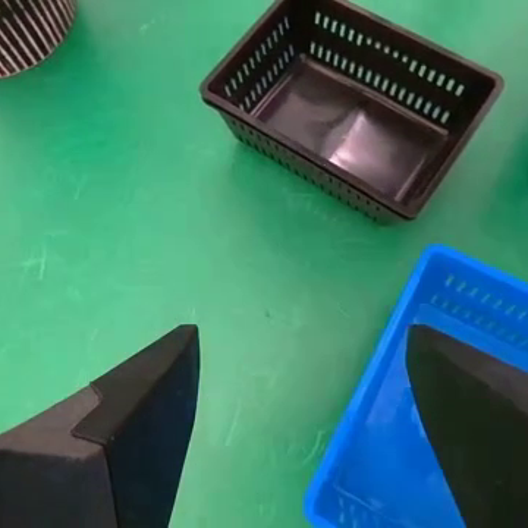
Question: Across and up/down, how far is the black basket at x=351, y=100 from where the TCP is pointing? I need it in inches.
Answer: Centering the claw on the black basket at x=351, y=100 means moving it 2.2 inches right and 2.1 inches up.

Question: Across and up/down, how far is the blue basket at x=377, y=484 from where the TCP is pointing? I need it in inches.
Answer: Centering the claw on the blue basket at x=377, y=484 means moving it 2.2 inches right and 6.0 inches down.

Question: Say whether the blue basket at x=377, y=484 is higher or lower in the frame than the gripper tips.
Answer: In the frame, the blue basket at x=377, y=484 appears lower than the gripper tips.

